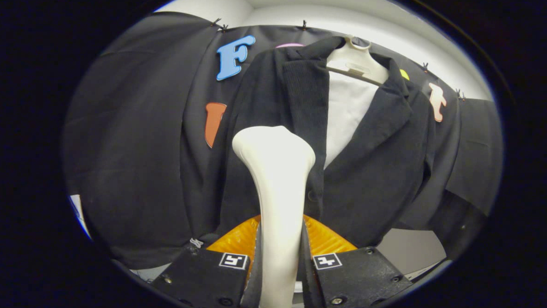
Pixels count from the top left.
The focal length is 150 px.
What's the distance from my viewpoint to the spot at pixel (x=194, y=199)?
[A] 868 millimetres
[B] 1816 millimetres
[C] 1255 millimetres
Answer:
A
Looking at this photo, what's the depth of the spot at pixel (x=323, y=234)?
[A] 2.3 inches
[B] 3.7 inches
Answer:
B
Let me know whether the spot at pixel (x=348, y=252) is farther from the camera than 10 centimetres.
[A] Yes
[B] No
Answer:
B
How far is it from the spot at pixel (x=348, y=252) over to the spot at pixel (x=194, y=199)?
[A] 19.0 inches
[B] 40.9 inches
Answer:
B
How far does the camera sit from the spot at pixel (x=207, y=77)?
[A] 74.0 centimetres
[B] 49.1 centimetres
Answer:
A
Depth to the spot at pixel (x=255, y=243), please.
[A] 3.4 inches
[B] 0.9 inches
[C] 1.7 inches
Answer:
A
